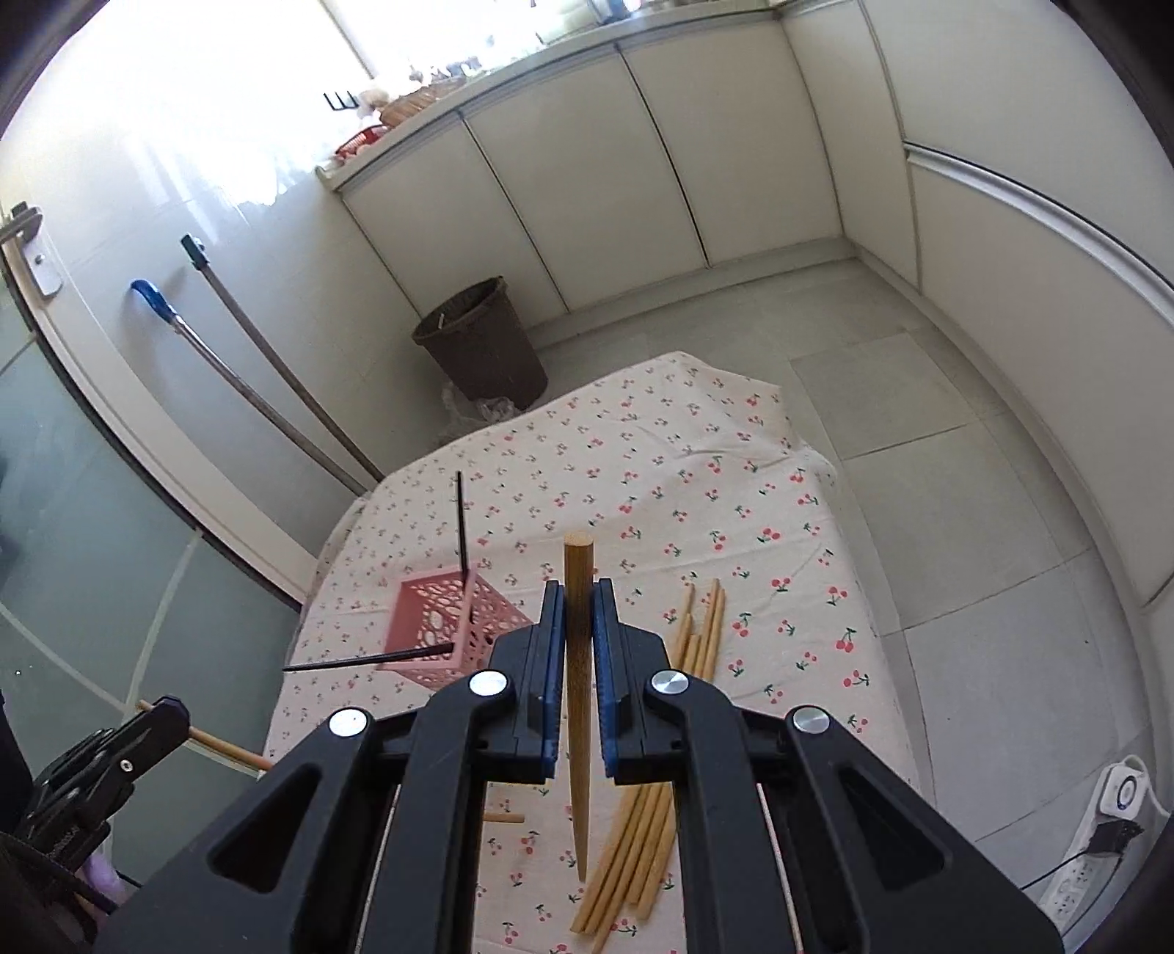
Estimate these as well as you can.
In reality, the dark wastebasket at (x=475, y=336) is 21.3 centimeters wide.
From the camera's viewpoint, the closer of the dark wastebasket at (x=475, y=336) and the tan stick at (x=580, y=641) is the tan stick.
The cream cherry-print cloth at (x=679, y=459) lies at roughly 40.7 centimeters from the camera.
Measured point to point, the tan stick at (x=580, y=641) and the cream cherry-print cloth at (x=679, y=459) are 31.2 centimeters apart.
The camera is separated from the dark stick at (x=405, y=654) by 28.2 centimeters.
